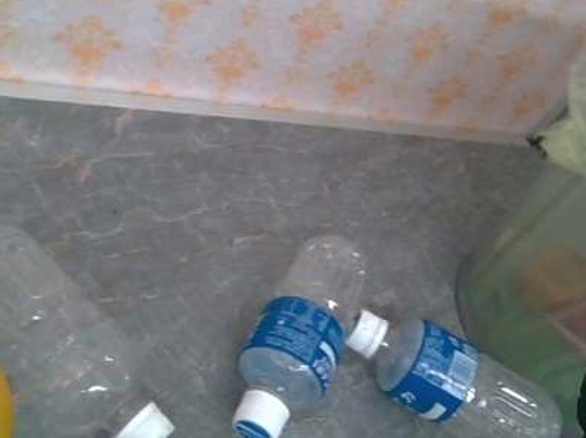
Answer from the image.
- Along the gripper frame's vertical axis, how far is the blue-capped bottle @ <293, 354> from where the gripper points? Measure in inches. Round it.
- Down: 7 in
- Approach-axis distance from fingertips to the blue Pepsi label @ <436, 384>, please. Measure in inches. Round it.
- 9 in
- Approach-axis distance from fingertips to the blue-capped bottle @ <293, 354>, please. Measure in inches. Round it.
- 8 in
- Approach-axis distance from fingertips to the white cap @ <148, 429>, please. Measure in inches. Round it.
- 6 in
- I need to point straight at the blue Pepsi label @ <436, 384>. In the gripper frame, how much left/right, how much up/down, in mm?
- Right: 101 mm / down: 231 mm
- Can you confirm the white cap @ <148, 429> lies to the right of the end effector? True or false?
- False
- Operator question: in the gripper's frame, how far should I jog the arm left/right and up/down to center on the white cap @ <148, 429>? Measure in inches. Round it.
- Left: 3 in / down: 8 in
